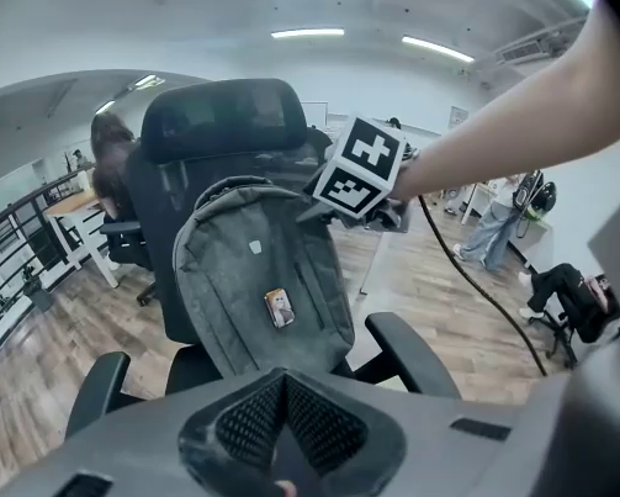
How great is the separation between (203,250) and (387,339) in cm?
35.8

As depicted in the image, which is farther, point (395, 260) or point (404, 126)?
point (404, 126)

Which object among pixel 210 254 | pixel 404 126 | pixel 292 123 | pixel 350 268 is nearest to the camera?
pixel 210 254

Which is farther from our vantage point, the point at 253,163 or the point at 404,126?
the point at 404,126

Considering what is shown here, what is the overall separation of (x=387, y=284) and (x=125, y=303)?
2.195m

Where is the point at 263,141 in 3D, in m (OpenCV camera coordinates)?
(-0.100, -0.248, 0.395)

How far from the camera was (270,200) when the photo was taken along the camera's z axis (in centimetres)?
33.1

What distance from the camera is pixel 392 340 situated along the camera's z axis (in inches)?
12.21

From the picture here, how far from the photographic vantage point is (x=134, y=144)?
30.5 centimetres

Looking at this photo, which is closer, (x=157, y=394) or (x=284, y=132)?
(x=284, y=132)

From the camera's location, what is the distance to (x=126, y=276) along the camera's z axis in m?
1.282

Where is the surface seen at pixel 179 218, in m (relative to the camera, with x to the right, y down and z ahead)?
(-0.315, -0.082, 0.391)

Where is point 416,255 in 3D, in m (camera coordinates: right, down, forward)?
(1.147, 0.057, 1.925)

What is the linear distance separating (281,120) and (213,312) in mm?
416

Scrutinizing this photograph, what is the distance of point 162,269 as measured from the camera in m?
0.403

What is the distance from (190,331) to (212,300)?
12.80 inches

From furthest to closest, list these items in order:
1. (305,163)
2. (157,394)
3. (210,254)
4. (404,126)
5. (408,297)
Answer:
1. (404,126)
2. (408,297)
3. (157,394)
4. (305,163)
5. (210,254)

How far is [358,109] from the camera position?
4.231 meters

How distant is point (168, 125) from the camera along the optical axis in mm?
296

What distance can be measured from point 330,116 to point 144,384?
590.8 cm

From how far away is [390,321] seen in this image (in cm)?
35.6

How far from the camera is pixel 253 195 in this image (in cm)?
30.9

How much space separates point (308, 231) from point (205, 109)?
34.7 centimetres
